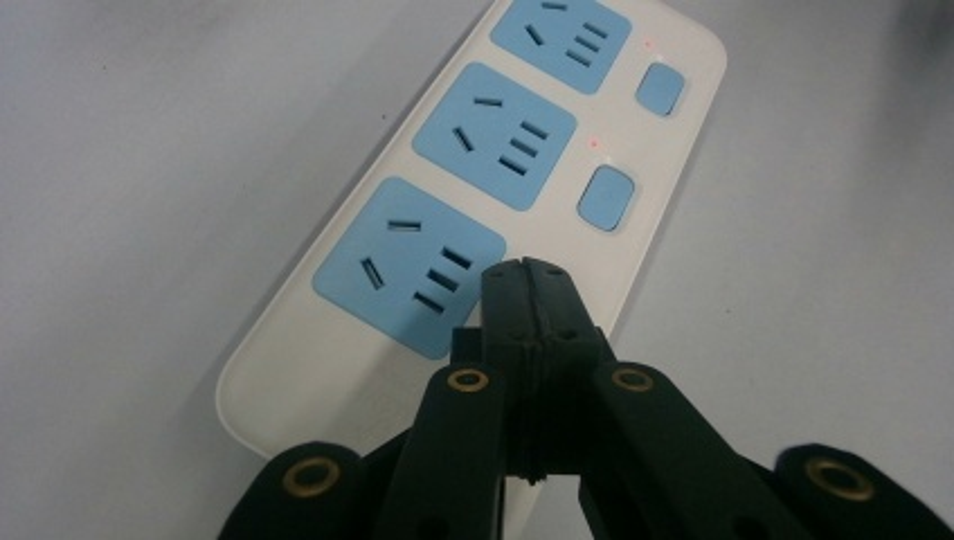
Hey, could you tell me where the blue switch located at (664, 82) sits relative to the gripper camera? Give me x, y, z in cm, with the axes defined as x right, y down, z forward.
5.5, -5.5, 14.3
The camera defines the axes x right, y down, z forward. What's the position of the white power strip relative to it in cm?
1.3, -2.7, 12.7
